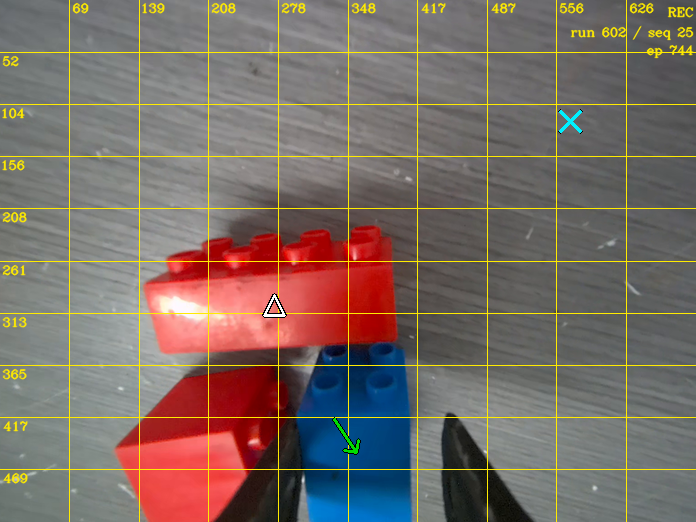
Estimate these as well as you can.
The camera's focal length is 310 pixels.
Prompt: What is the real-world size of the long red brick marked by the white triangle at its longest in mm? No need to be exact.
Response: 64 mm

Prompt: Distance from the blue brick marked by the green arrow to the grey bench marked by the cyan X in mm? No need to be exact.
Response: 107 mm

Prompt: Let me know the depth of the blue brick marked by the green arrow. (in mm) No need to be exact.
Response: 78 mm

